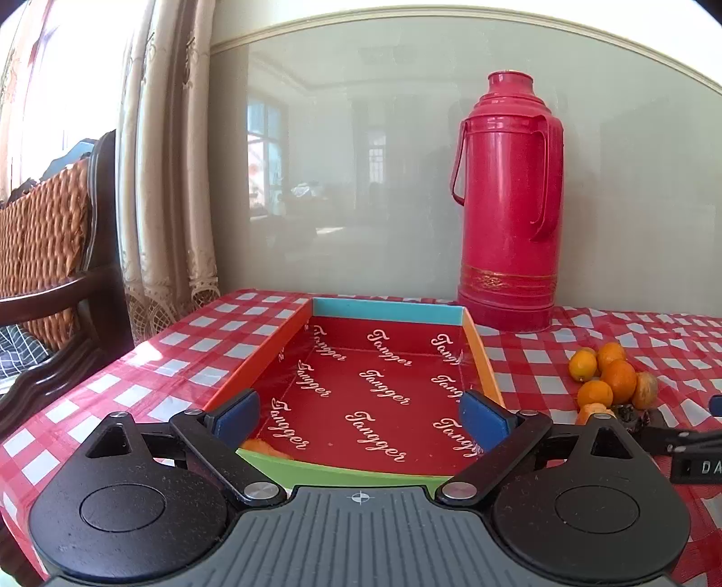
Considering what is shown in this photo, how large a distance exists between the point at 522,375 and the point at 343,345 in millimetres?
198

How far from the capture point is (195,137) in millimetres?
520

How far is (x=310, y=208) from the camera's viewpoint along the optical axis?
599mm

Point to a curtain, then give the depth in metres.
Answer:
(167, 181), 0.527 metres

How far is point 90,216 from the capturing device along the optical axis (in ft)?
1.820

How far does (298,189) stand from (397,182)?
184 millimetres

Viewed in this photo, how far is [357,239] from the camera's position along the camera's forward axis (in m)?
0.598

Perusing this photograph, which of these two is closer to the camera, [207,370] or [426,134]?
[207,370]

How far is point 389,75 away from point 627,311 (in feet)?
2.068

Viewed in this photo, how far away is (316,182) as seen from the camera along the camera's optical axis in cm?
58.2

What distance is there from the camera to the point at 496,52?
430 millimetres

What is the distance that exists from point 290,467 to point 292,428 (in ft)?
0.368

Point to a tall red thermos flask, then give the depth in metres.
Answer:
(506, 203), 0.381 metres

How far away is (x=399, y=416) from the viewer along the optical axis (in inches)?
10.30

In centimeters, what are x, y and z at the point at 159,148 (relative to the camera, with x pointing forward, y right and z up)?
(48.6, -36.8, 29.9)

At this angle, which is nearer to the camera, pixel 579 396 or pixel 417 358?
pixel 579 396

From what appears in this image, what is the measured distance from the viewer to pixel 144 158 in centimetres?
46.9

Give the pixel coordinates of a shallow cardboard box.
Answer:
(388, 309)

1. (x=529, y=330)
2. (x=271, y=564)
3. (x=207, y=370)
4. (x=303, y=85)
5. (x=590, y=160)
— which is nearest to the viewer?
(x=271, y=564)

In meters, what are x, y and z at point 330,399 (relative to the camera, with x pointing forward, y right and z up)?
(0.284, -0.026, -0.076)
